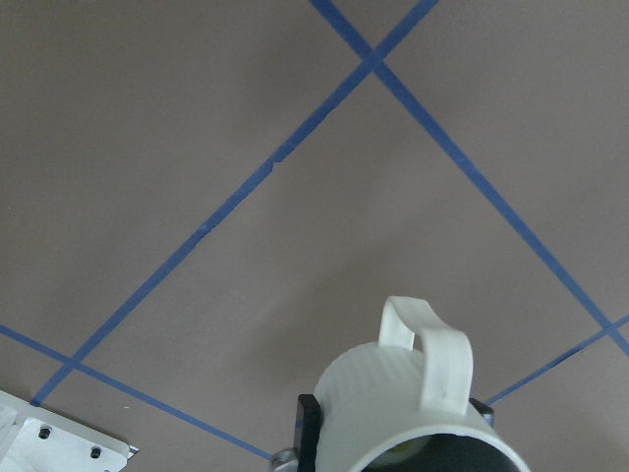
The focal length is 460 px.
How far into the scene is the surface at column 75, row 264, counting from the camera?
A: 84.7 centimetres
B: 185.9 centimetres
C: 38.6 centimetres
C
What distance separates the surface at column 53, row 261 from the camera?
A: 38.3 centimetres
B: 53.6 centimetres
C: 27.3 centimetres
A
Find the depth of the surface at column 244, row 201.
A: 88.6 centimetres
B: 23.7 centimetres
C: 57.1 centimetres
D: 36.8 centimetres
D
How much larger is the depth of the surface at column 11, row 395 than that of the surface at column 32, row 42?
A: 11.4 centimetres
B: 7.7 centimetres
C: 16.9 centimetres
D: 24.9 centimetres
C
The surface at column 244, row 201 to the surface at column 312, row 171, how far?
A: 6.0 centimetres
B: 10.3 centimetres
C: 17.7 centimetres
A
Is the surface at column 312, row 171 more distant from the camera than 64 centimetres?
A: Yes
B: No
B
